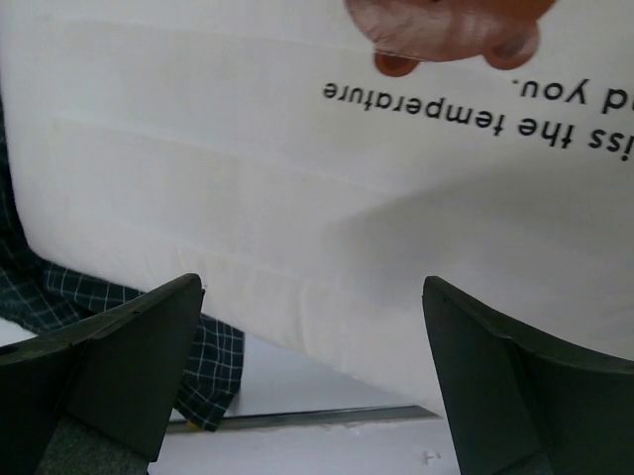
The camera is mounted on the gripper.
depth check: the spot at pixel (222, 191) vs the spot at pixel (203, 429), which is farther
the spot at pixel (203, 429)

nearer the camera? the spot at pixel (189, 191) or the spot at pixel (551, 249)
the spot at pixel (551, 249)

From the camera's viewpoint, is the spot at pixel (195, 224) closer in than the spot at pixel (124, 345)?
no

depth of the spot at pixel (215, 265)
approx. 25.5 cm

